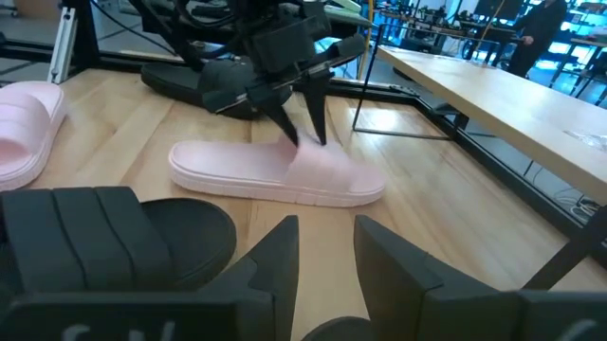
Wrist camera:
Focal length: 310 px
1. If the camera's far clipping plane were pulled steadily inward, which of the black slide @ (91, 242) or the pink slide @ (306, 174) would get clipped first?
The pink slide.
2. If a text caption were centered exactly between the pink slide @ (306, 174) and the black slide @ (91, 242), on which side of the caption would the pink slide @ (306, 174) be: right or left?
Right.
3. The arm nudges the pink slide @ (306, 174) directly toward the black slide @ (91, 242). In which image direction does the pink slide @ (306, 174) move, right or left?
Left.
